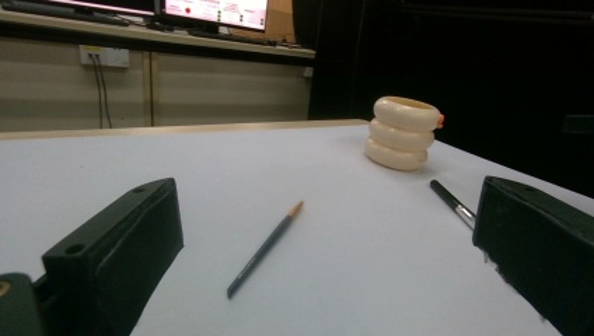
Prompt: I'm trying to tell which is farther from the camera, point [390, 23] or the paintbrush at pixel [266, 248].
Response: point [390, 23]

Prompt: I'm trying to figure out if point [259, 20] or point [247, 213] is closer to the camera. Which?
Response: point [247, 213]

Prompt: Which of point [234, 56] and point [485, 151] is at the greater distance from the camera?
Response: point [234, 56]

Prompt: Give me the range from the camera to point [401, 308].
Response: about 22.2 cm

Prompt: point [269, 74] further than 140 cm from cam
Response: yes

